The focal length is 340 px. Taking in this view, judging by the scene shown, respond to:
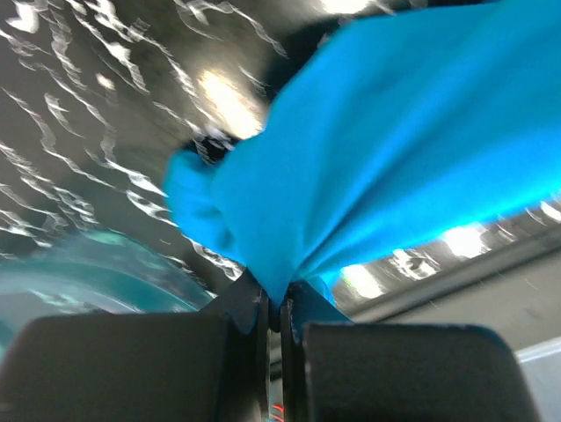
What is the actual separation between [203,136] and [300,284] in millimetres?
153

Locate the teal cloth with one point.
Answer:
(395, 149)

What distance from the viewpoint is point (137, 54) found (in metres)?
0.20

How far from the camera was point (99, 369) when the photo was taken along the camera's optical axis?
3.1 centimetres

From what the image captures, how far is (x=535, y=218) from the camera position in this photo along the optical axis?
0.26 m

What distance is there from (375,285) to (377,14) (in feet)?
0.69

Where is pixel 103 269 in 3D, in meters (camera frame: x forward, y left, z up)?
(0.202, 0.105, -0.034)

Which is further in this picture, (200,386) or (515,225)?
(515,225)

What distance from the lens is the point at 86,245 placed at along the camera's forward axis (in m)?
0.26

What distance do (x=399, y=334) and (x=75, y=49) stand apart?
9.18 inches

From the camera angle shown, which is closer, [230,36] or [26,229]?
[230,36]

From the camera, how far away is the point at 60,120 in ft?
0.72

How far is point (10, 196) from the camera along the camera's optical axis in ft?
0.82

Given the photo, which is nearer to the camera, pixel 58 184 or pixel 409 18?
pixel 409 18

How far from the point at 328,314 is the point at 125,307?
152mm

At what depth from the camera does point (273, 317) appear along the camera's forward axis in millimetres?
77

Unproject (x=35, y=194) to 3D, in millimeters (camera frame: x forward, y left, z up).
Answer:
(250, 180, 12)

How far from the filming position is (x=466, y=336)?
0.03 metres
